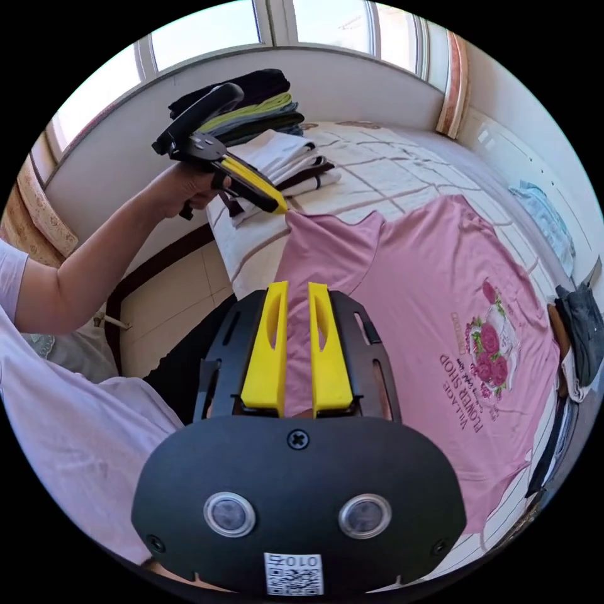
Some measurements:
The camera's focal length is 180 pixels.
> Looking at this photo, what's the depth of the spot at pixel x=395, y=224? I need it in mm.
268 millimetres
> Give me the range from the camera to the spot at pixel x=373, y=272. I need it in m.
0.242 metres
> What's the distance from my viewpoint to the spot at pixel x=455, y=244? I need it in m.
0.264 metres
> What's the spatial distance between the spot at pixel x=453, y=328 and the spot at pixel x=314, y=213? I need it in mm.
306 millimetres
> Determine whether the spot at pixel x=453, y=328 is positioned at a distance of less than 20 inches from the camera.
Yep
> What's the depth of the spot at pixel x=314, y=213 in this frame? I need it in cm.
30.3 centimetres
